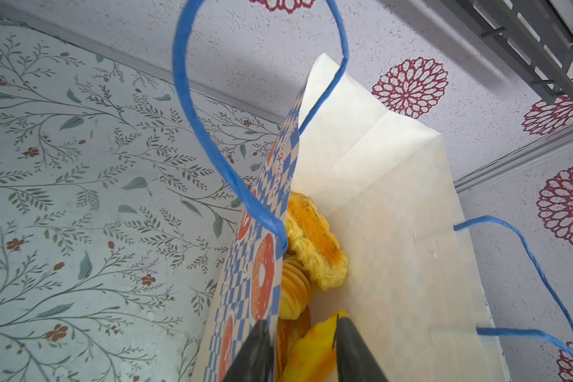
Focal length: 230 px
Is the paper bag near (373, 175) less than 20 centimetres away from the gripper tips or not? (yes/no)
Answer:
no
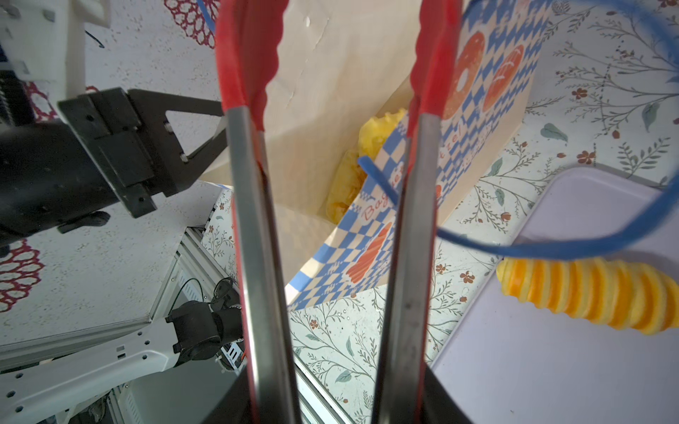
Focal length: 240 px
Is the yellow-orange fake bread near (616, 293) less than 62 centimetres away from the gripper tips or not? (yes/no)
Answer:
yes
